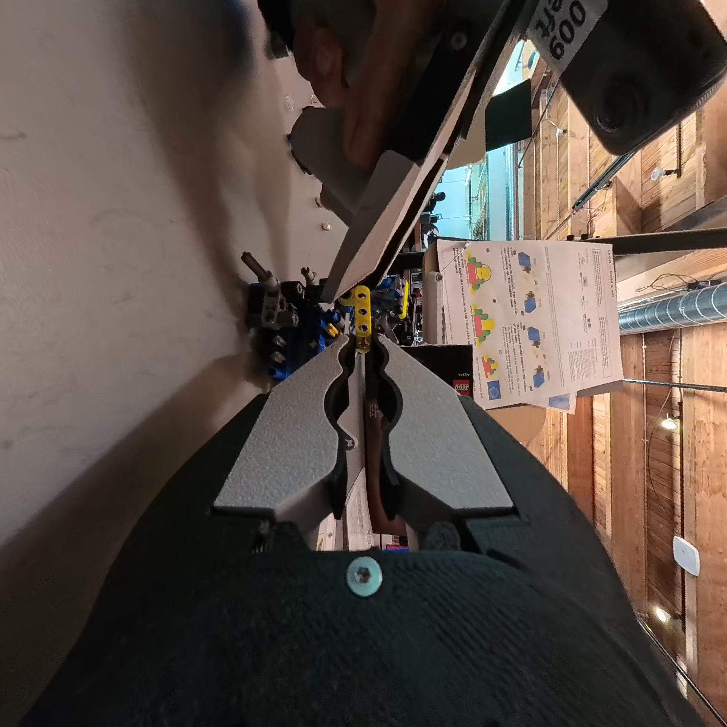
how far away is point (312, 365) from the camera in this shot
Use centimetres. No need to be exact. Looks like 11 cm.
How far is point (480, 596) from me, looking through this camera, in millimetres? Depth: 47 mm.
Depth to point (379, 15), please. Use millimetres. Estimated at 113 mm.
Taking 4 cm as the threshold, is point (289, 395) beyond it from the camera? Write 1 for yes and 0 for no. 1
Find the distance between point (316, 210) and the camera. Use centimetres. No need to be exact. It's roughly 24 cm from the lens.
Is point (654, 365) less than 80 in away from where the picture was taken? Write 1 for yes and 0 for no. 0
